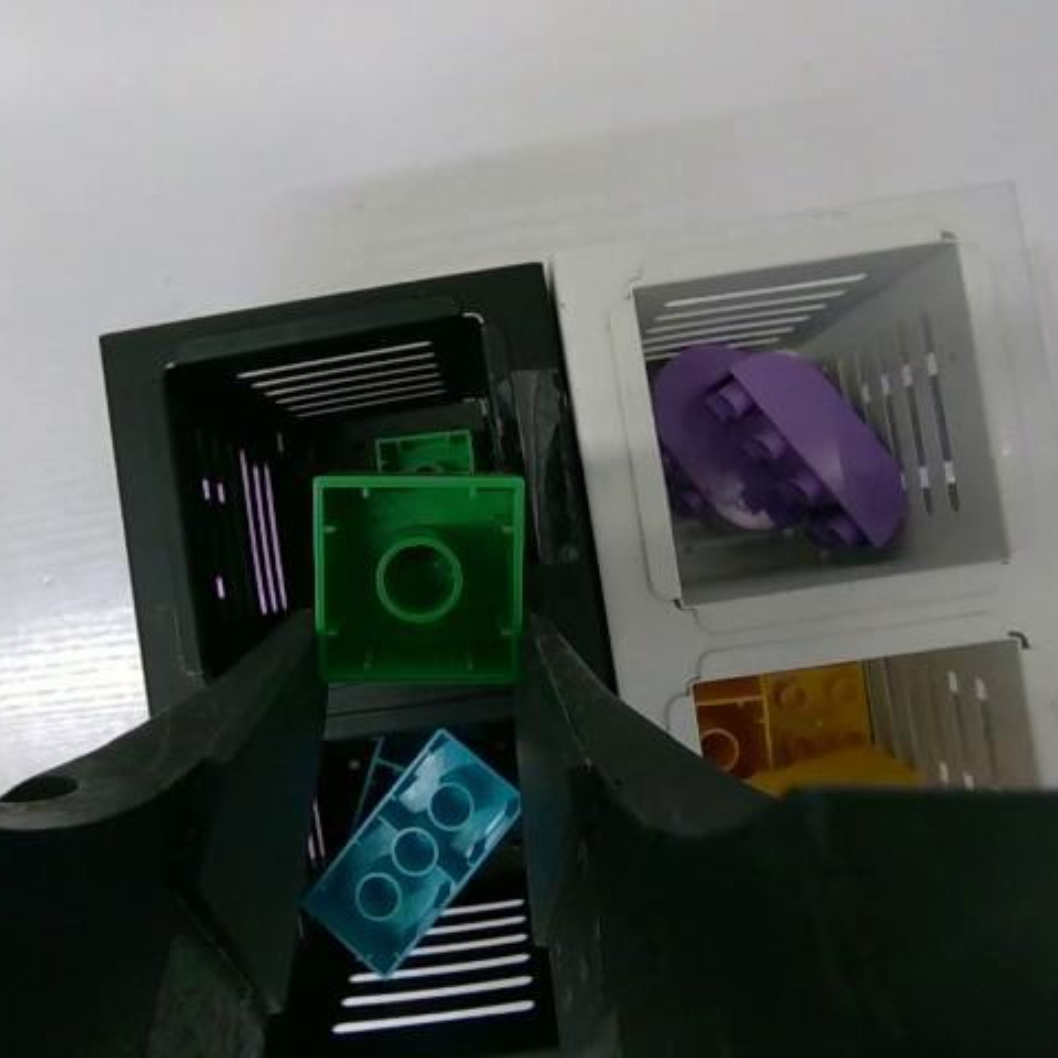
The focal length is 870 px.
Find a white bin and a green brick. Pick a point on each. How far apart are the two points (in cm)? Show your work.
White bin: at (902, 296), depth: about 22.1 cm
Green brick: at (417, 549), depth: about 14.0 cm
Gap across the image: about 13.6 cm
Depth gap = 22.1 - 14.0 = 8.1 cm
Straight-line distance = sqrt(gap across the image^2 + depth gap^2) = sqrt(13.6^2 + 8.1^2) = 15.8 cm
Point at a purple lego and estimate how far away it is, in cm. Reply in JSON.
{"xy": [765, 450], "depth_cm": 24.4}
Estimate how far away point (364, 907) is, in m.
0.23
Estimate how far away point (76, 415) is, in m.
0.34
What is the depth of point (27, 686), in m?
0.33
